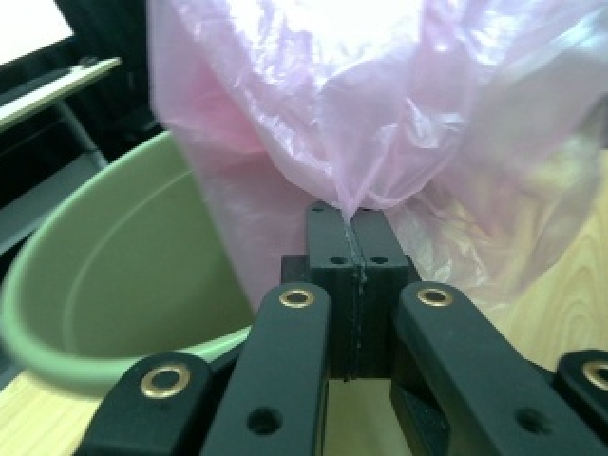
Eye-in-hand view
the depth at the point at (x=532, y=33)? It's about 113 mm away.
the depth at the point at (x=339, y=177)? It's about 117 mm away.
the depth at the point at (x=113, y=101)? It's about 2148 mm away.
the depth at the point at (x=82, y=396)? It's about 126 mm away.
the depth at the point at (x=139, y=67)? It's about 2220 mm away.
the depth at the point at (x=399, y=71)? It's about 115 mm away.
